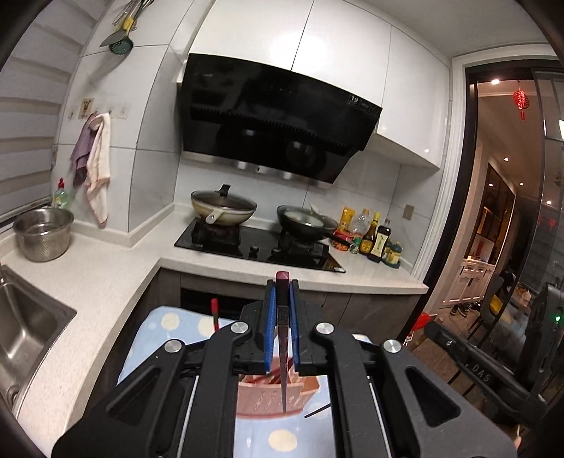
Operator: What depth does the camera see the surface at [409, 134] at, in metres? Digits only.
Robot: 0.914
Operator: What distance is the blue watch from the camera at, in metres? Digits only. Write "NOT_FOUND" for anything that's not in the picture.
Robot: NOT_FOUND
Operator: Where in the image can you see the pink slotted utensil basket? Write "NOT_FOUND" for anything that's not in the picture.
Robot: [269, 395]
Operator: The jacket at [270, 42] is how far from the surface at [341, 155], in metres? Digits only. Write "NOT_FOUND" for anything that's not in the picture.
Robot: NOT_FOUND
